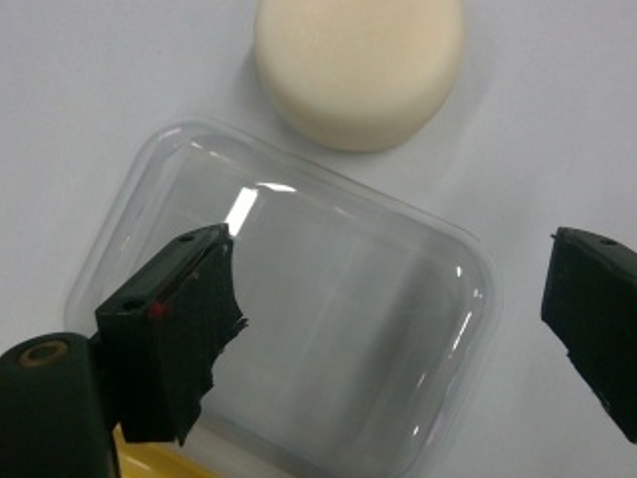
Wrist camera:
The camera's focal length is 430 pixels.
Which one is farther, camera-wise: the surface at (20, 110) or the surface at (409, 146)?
surface at (20, 110)
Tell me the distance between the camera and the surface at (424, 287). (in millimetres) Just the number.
153
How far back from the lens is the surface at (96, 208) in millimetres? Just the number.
177
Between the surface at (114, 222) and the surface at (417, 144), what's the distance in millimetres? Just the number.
121
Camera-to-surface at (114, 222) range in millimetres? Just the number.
176
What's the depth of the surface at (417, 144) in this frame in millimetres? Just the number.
157
